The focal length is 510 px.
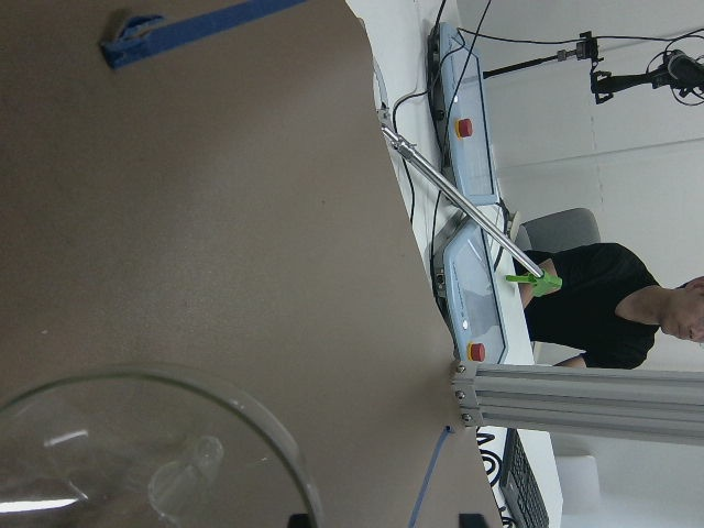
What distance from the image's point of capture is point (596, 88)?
1049 mm

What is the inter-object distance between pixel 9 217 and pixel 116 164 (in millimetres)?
48

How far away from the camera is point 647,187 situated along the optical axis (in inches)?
83.05

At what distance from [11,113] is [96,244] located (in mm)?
53

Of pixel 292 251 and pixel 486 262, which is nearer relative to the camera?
pixel 292 251

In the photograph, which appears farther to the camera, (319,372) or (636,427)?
(636,427)

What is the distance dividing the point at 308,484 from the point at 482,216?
0.619 meters

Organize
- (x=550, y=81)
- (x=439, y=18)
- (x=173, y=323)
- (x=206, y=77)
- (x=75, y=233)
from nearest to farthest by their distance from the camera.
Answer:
1. (x=75, y=233)
2. (x=173, y=323)
3. (x=206, y=77)
4. (x=439, y=18)
5. (x=550, y=81)

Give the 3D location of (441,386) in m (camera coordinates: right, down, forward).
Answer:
(0.086, 0.115, 0.489)

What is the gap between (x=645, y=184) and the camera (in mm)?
2106

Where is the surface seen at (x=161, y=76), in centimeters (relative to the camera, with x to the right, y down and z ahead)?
(-8.5, -8.5, 22.8)

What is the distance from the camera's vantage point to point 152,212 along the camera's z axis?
0.721ft

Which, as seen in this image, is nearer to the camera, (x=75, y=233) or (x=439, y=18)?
(x=75, y=233)

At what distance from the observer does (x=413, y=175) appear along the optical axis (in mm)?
721

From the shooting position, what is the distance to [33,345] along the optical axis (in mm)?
174

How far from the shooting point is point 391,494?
0.389 metres

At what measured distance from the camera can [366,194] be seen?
38.5 centimetres

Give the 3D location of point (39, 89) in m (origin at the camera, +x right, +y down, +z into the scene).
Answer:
(-0.112, -0.063, 0.181)

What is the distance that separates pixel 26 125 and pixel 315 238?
17.5 cm

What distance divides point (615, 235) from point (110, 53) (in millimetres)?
2391

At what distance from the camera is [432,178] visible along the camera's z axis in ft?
2.331

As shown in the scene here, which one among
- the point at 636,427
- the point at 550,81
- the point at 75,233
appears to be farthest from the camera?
the point at 550,81

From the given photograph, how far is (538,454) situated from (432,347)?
3.299 ft
